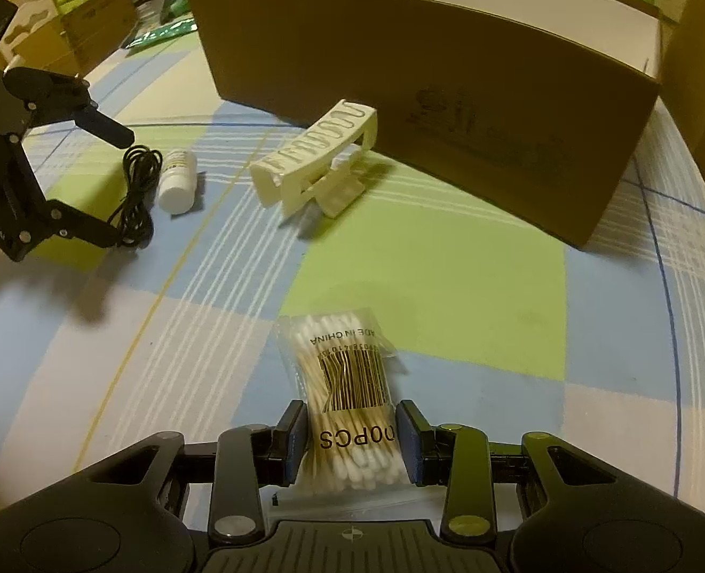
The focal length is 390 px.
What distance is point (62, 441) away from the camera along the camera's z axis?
16.2cm

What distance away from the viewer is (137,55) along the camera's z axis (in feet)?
1.516

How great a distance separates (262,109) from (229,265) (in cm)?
16.7

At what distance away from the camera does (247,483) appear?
6.8 centimetres

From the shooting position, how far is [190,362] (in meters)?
0.186

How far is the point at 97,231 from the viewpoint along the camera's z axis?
0.672 feet

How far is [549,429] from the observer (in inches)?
6.04

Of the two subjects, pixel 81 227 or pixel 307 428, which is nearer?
pixel 307 428

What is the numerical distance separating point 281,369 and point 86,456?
0.117m

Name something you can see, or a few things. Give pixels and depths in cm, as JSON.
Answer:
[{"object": "box", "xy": [459, 122], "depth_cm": 20.2}]

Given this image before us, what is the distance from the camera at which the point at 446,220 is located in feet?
0.747

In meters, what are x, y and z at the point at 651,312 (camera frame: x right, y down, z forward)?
(0.171, 0.011, 0.181)

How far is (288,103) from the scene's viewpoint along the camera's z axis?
11.14 inches

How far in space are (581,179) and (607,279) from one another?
6.2 centimetres

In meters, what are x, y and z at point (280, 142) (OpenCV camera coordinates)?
(-0.054, -0.110, 0.286)

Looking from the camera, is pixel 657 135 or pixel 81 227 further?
pixel 657 135

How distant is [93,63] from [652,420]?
4.690 ft
